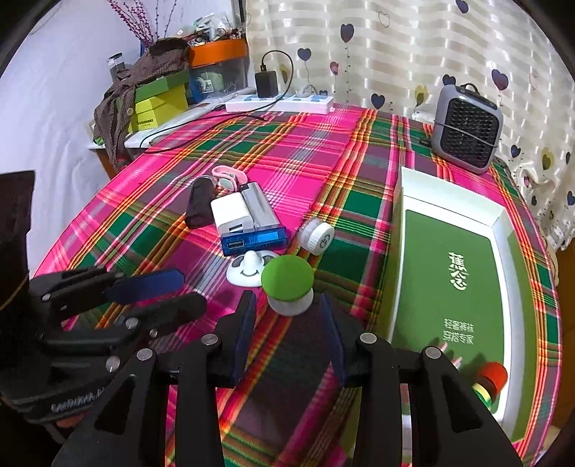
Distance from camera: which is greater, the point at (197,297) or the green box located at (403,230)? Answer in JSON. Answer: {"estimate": "green box located at (403,230)"}
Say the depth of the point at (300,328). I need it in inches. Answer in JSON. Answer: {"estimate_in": 5.7}
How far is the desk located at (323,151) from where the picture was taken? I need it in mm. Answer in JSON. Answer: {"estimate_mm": 294}
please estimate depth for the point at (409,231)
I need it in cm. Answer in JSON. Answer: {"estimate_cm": 18.7}
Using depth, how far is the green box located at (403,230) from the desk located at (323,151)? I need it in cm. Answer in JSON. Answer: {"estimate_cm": 19.5}
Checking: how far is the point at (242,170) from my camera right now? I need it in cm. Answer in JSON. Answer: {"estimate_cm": 27.5}
